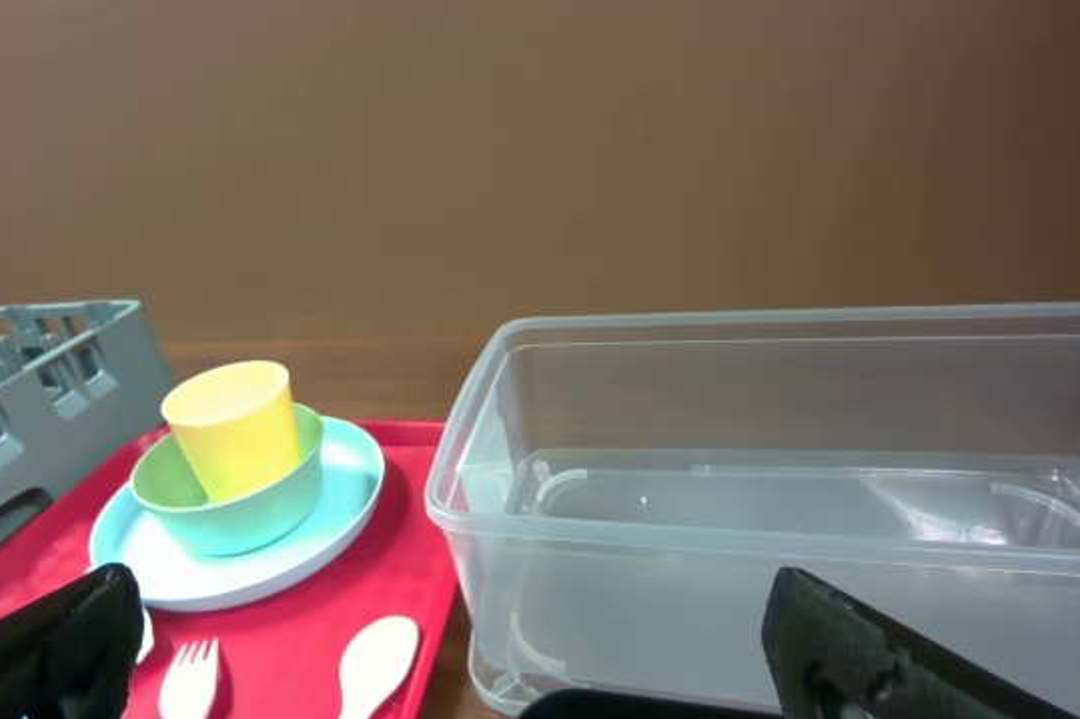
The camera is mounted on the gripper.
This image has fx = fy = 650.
The estimated width of the cup located at (229, 407) is 6.7 cm.
The depth at the red tray located at (283, 633) is 33.1 cm.
Measured in 3D, the distance from the red tray located at (283, 633) to the cup located at (229, 407) is 12.9 cm.
The light blue plate located at (189, 581) appears at a camera distance of 36.9 cm.
The camera is separated from the cup located at (229, 407) by 37.8 cm.
